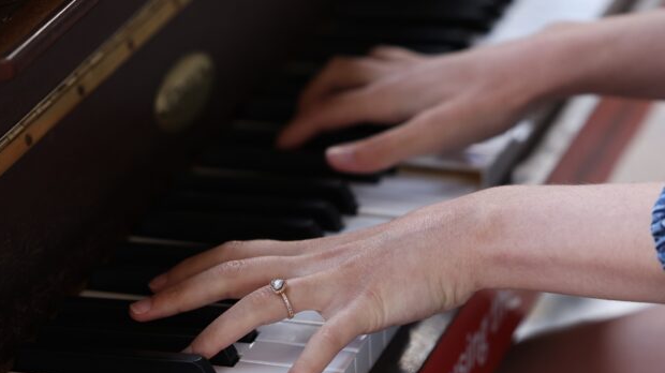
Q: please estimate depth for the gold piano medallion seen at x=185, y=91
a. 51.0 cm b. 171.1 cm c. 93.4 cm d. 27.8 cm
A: c. 93.4 cm
